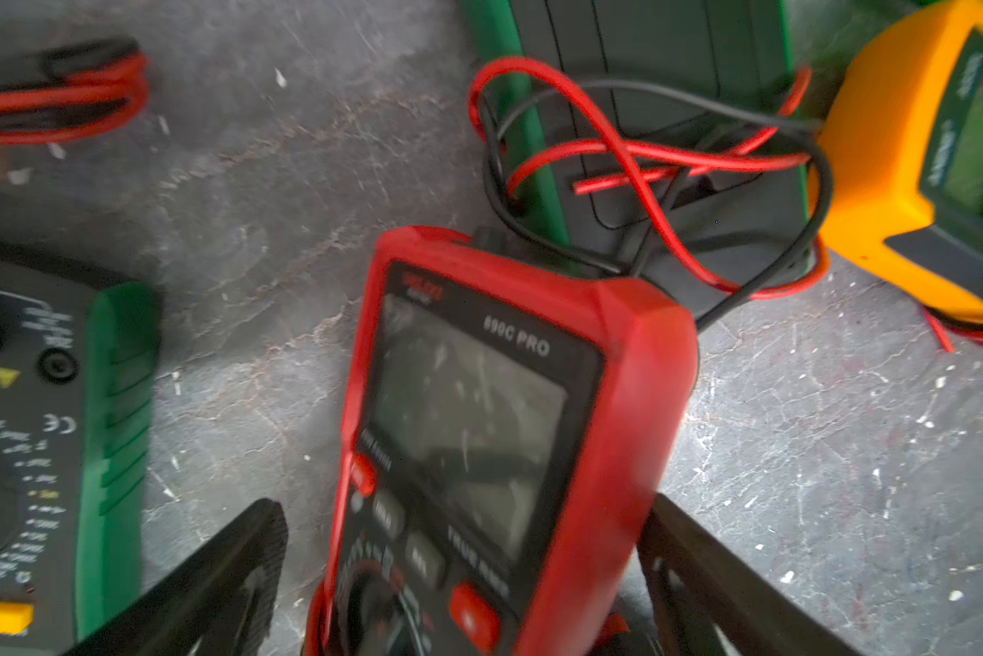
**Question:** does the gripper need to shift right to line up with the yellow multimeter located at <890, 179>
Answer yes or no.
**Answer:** Yes.

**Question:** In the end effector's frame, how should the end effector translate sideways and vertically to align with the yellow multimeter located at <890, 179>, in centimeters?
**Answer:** 12.2 cm right; 7.3 cm up.

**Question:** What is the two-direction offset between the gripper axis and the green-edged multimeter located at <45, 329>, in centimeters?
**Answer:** 11.5 cm left; 3.8 cm up.

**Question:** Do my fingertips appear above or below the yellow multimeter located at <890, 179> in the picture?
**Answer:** Below.

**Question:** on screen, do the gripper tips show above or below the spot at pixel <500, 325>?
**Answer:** Below.

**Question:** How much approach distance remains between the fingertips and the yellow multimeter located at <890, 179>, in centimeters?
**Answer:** 4.5 cm.

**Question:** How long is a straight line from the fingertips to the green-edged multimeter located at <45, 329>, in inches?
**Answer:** 4.9 in.

